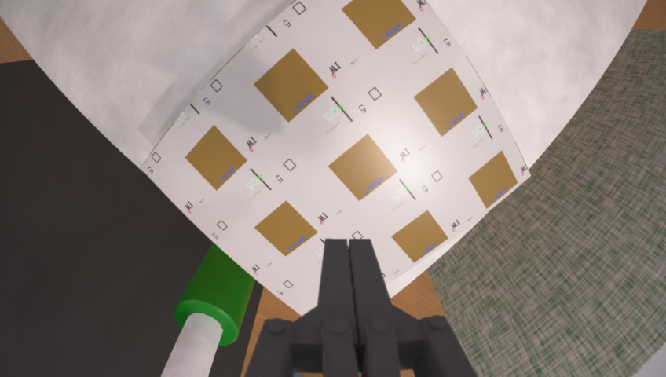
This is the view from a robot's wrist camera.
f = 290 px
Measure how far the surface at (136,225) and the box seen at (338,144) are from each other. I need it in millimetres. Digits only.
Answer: 656
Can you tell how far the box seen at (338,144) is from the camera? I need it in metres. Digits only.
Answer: 0.195
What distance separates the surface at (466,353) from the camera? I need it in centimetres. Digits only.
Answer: 51.0
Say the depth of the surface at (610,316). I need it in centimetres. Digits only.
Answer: 30.1
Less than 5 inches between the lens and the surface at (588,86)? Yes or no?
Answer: no
